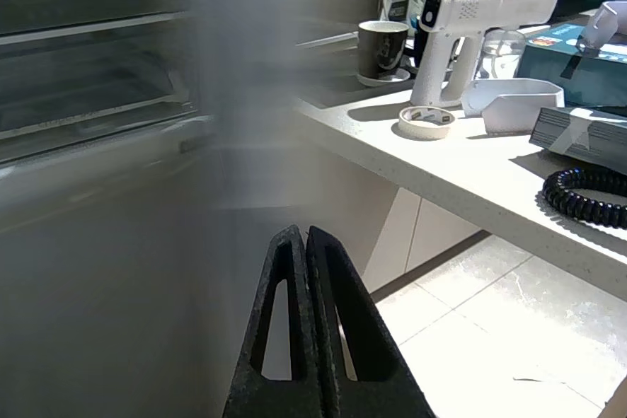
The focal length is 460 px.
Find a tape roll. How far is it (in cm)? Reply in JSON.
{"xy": [426, 122], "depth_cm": 68.3}
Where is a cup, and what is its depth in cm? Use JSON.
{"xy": [383, 47], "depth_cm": 76.7}
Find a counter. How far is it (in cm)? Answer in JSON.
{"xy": [447, 170], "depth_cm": 56.7}
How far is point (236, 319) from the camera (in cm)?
95.7
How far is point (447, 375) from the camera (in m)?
1.310
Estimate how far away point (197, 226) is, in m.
0.770
